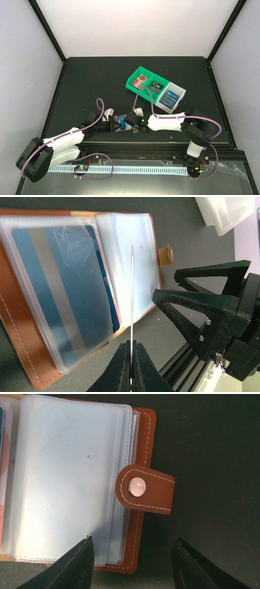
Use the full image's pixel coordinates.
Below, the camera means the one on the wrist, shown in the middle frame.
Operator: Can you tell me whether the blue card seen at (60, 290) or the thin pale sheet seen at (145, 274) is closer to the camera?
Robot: The blue card
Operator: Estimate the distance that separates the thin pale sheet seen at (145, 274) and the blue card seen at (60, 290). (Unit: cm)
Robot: Approximately 8.9 centimeters
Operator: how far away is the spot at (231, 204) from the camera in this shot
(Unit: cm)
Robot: Approximately 27.4 centimeters
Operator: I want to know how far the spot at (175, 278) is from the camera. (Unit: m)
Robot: Approximately 0.211 meters
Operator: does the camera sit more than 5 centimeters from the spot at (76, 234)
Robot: Yes
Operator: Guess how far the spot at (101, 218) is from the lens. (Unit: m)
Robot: Approximately 0.120 meters
